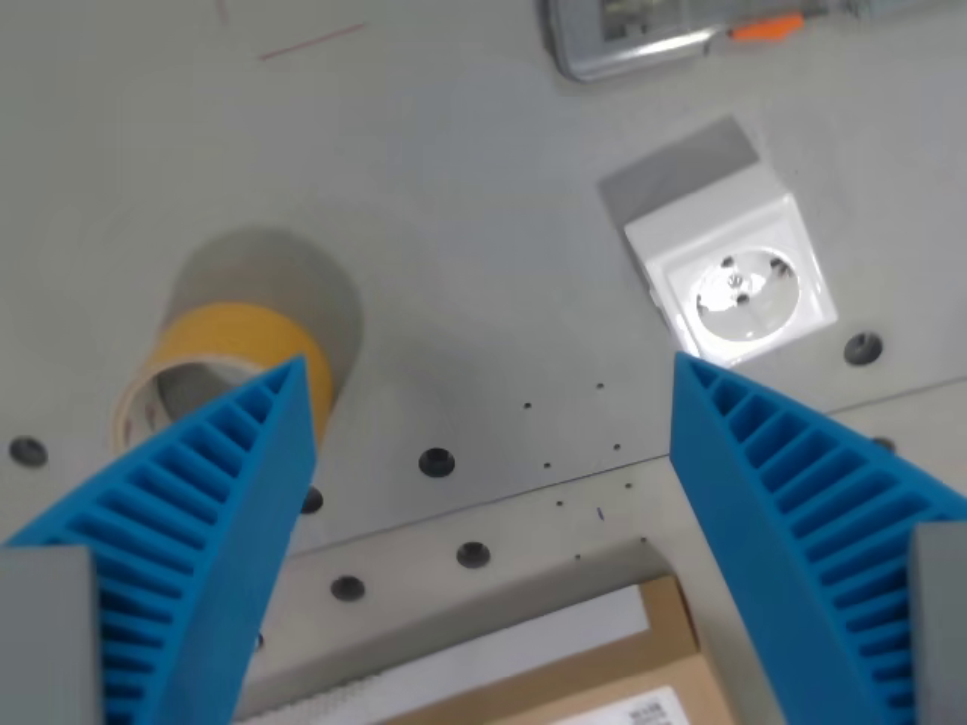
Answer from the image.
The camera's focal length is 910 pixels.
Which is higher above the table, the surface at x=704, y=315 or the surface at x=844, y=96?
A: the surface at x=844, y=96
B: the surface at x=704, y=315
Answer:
B
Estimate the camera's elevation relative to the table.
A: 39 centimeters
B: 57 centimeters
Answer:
A
